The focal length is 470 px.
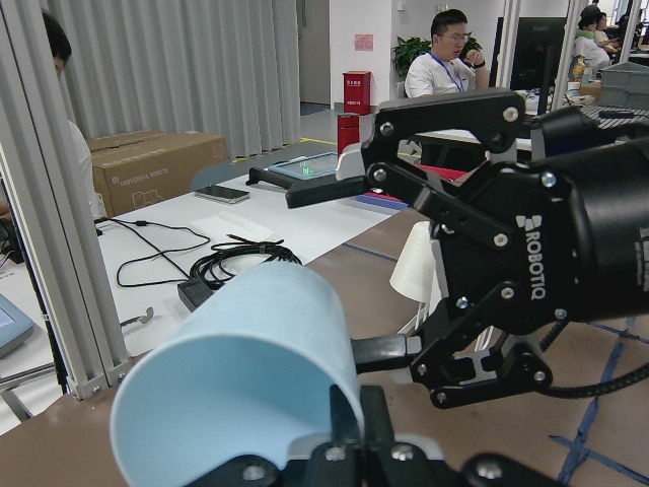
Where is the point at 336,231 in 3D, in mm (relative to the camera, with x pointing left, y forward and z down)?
(-22, 1149, -33)

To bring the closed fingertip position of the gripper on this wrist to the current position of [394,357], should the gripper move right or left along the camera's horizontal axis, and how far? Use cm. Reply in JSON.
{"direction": "right", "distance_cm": 2.3}

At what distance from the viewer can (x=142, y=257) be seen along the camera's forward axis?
3.419 feet

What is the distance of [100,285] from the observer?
0.51 metres

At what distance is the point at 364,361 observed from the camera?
246mm

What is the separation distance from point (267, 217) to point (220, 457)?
108.4 centimetres

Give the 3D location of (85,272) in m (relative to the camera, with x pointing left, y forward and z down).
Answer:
(0.253, 0.493, 0.028)

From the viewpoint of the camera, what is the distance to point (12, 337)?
730mm

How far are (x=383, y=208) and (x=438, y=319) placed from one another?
1.06m

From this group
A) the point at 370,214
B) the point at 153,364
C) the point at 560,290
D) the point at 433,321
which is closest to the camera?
the point at 153,364

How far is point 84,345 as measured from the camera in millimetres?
513

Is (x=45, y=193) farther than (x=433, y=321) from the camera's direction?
Yes

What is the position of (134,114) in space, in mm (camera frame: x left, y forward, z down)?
(1468, 3584, -1001)

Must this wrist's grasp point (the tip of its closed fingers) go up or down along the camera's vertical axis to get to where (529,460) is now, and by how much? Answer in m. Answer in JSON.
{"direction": "down", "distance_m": 0.154}

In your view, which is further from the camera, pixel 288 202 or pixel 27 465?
pixel 27 465

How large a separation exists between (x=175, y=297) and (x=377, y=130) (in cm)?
77.2

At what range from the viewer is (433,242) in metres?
0.21

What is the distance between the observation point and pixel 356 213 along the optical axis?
1256 millimetres

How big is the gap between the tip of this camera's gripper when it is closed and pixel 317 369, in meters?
0.04

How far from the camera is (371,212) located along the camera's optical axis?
1.26m

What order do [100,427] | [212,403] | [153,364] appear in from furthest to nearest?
[100,427], [212,403], [153,364]

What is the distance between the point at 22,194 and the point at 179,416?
36.2cm

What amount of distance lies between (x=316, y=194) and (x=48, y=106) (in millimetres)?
348

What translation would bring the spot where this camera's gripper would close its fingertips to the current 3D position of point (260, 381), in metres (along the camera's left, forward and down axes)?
(0.040, 0.036, -0.001)

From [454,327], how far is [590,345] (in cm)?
50.0

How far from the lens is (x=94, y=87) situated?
3327 mm

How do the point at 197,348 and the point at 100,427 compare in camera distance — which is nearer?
the point at 197,348
